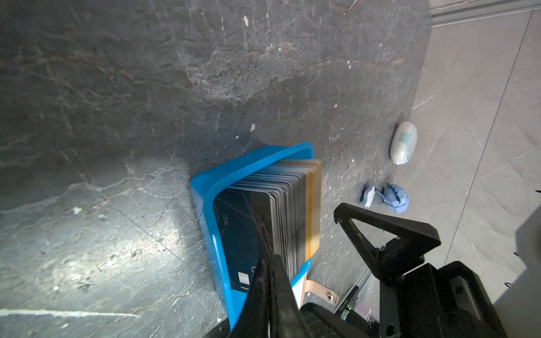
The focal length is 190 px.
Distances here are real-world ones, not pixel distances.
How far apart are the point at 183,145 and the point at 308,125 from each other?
5.39 inches

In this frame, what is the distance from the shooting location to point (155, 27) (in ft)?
0.32

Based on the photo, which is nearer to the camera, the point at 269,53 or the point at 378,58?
the point at 269,53

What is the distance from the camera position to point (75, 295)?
0.10 metres

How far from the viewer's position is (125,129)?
0.10 metres

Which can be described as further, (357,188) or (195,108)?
(357,188)

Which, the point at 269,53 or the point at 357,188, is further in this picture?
the point at 357,188

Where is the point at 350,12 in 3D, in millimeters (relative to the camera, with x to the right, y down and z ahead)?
(94, -160, 219)

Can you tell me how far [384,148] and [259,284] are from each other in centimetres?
47.7

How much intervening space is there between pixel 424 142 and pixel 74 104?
78.3cm

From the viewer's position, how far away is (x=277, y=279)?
0.08 m

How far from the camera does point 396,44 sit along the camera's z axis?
35.2 cm

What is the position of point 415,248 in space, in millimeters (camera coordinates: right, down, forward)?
(120, 68, 156)

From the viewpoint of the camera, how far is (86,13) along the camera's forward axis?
79mm

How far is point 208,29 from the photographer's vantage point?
11.4 centimetres

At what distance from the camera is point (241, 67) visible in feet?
0.45

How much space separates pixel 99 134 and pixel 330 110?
221 mm
